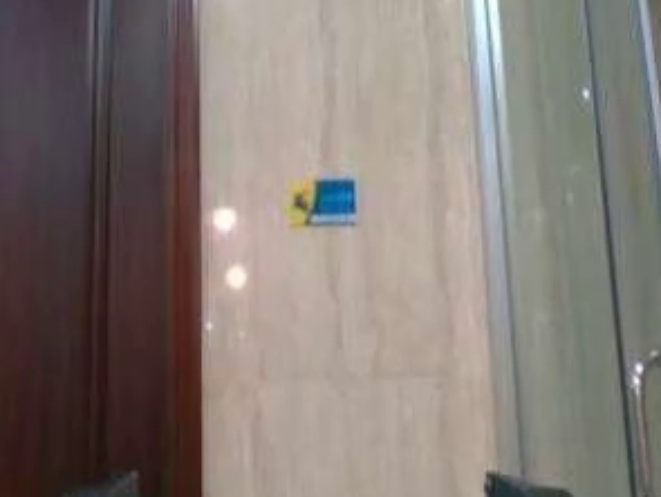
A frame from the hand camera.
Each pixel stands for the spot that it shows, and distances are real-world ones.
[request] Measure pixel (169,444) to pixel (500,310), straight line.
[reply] Roughly 58cm.
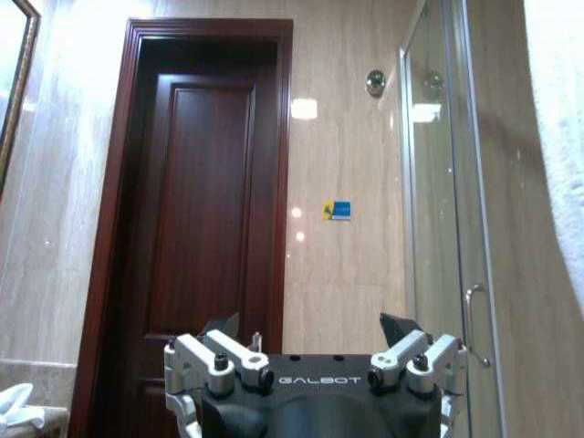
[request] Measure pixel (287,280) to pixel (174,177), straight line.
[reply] Roughly 68cm.
